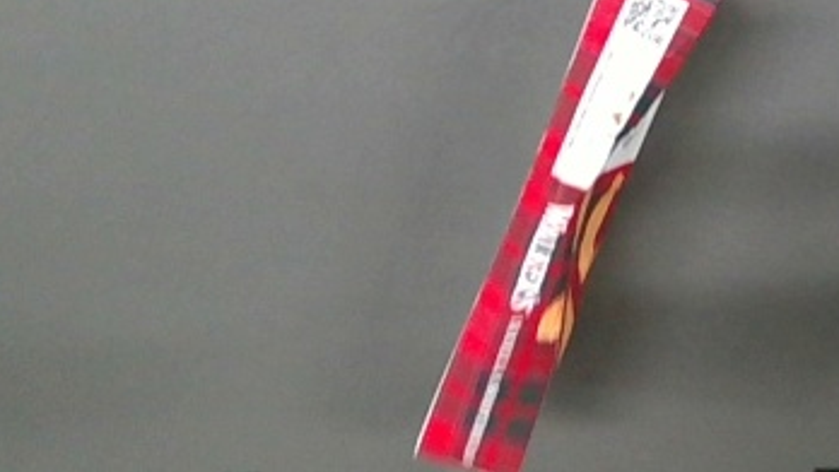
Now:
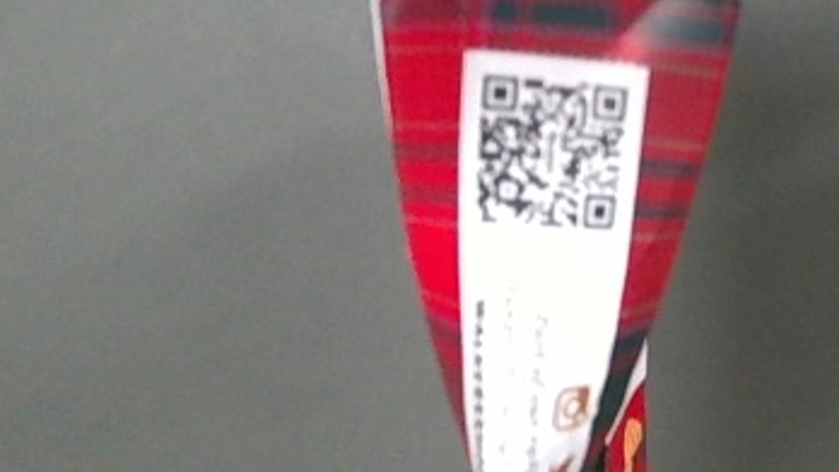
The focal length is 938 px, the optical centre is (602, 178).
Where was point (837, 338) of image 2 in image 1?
[767, 268]
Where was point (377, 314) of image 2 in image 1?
[412, 140]
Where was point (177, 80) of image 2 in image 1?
out of view
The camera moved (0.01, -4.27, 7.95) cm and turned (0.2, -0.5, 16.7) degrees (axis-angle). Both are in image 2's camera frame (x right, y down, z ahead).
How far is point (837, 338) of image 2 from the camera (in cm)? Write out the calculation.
Match in image 1: (767, 268)
Lens distortion: small
Corrected for the turn = (767, 268) rotated by (-0.2, 0.5, -16.7) degrees = (795, 219)
Shift in y = 219 − 338 = -119 px
Pixels from centre = 219 − 178 = 41 px
Depth = (focal length × move down − pixels from centre × move ahead) / shift = (938 × (-4.27) − 41 × 7.95) / (-119) = (-4005.26 − 325.95) / (-119) = -4331.21 / (-119) = 36.4 cm
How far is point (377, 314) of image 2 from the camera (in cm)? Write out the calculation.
Match in image 1: (412, 140)
Lens distortion: small
Corrected for the turn = (412, 140) rotated by (-0.2, 0.5, -16.7) degrees = (418, 198)
Shift in y = 198 − 314 = -116 px
Pixels from centre = 198 − 178 = 20 px
Depth = (focal length × move down − pixels from centre × move ahead) / shift = (938 × (-4.27) − 20 × 7.95) / (-116) = (-4005.26 − 159) / (-116) = -4164.26 / (-116) = 35.9 cm
